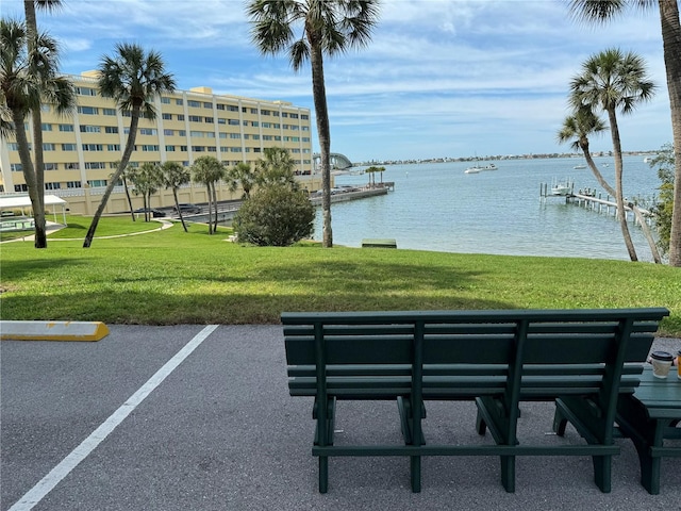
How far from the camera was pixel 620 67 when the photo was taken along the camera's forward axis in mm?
21828

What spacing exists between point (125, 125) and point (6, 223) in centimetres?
3893

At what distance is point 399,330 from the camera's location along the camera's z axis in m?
2.32

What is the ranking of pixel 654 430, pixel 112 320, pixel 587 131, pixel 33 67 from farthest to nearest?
pixel 587 131, pixel 33 67, pixel 112 320, pixel 654 430

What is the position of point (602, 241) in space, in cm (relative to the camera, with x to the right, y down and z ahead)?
(1909, -105, 3453)

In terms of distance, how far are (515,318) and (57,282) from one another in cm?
805

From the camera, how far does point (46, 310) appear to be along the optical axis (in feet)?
20.6

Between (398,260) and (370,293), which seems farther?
(398,260)

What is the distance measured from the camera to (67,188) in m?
61.7

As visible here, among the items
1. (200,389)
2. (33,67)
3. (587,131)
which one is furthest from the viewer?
(587,131)

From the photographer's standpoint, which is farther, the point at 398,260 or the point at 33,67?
the point at 33,67

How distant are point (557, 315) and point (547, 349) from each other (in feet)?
0.73

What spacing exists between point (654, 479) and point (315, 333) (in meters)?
1.94

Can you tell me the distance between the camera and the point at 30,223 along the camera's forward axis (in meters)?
37.8

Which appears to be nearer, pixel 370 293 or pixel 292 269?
pixel 370 293

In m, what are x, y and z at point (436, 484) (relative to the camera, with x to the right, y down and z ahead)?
(0.53, 1.25, 2.60)

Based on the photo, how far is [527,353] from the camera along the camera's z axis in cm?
237

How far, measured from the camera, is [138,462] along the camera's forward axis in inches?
113

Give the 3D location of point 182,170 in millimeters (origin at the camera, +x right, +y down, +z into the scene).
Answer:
(-19513, -10446, 58594)

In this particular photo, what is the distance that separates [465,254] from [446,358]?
12.3m

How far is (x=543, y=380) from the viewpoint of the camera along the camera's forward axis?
2.45 meters

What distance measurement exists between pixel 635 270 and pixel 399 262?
16.8ft

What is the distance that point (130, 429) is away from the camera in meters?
3.28
